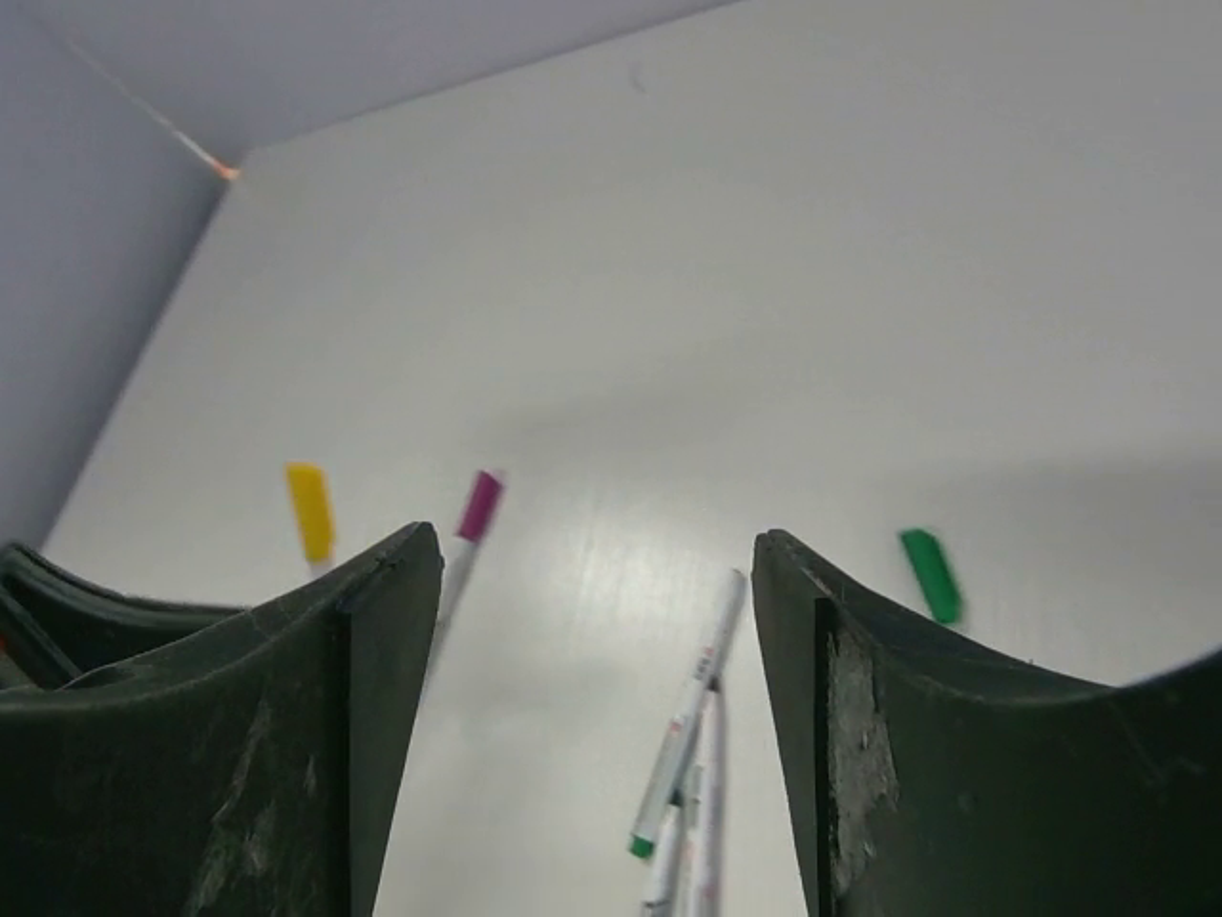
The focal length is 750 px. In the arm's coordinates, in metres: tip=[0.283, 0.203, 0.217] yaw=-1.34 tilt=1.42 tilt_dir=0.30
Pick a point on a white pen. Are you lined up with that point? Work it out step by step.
White pen: at (676, 746)
Going straight down, the gripper lands at: (839, 718)
Offset right in the picture ≈ -0.071 m
Offset up in the picture ≈ -0.006 m
Picture right, in the arm's axes = (cos(yaw), sin(yaw)) = (cos(-1.34), sin(-1.34)) = (0.229, -0.973)
Picture up, in the arm's axes = (-sin(yaw), cos(yaw)) = (0.973, 0.229)
Move = offset right × picture right + offset up × picture up = -0.071 × (0.229, -0.973) + (-0.006) × (0.973, 0.229) = (-0.022, 0.068) m
New position = tip + move = (0.283, 0.203) + (-0.022, 0.068) = (0.261, 0.271) m
Length of the move = √((-0.022)² + 0.068²) = 0.071 m
Lined up (within 0.02 m)? 0.071 ≥ 0.02, so no
